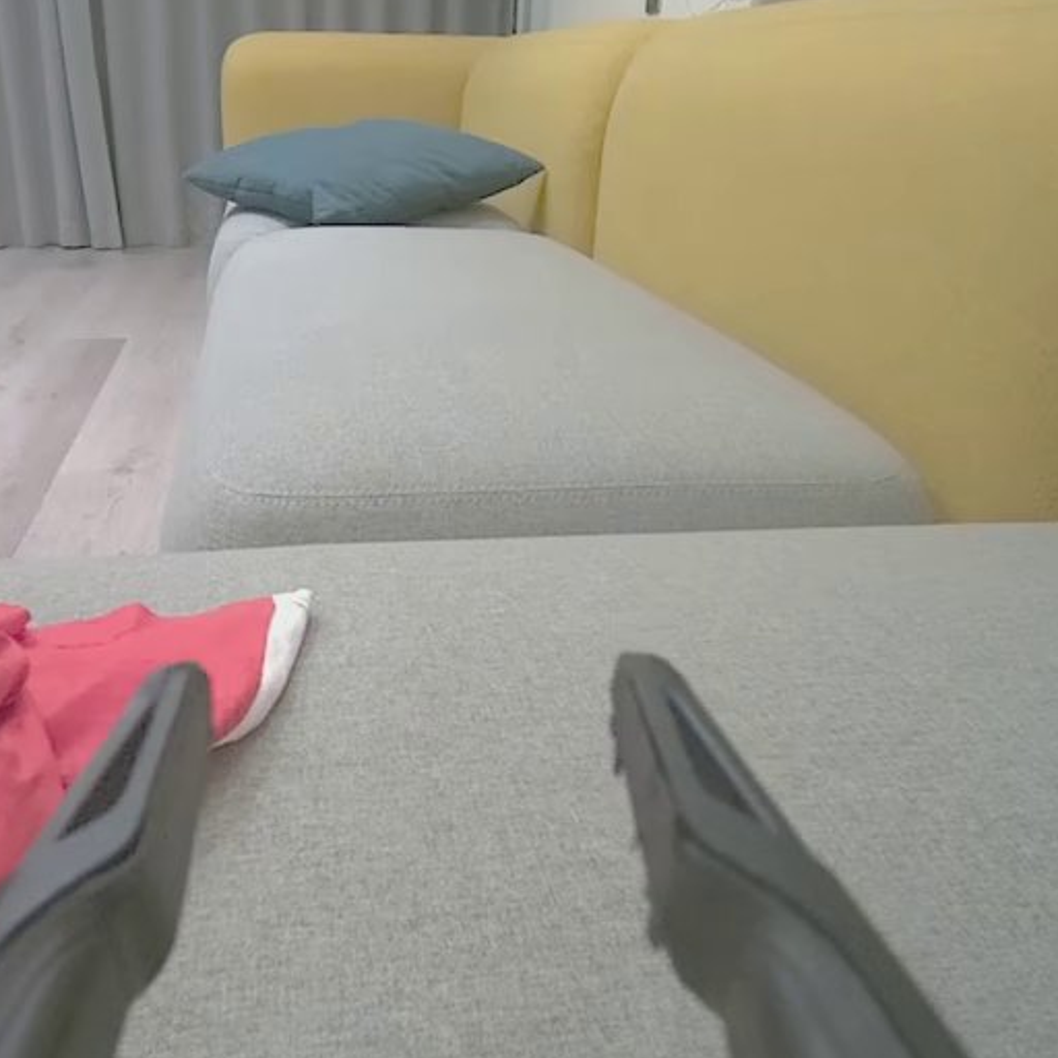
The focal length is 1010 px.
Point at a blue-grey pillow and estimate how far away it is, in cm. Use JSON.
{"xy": [372, 172], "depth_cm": 165.9}
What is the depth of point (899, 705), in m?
0.358
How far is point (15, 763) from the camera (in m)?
0.272
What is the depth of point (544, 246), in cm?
151.0
